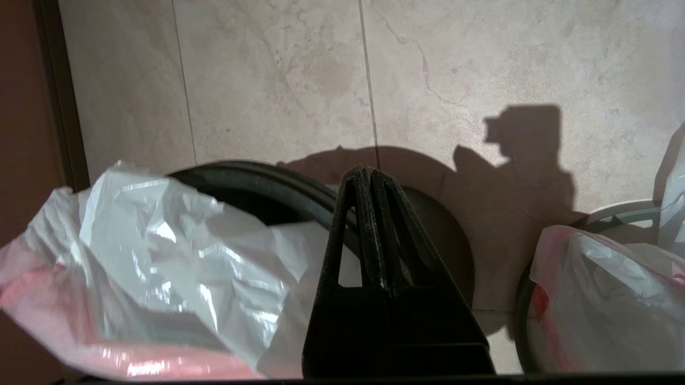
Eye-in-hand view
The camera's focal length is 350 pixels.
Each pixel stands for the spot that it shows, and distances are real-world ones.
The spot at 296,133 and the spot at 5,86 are 54.9 cm apart.
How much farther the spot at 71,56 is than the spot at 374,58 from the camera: 25.5 cm.
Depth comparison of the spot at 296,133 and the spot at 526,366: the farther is the spot at 296,133.
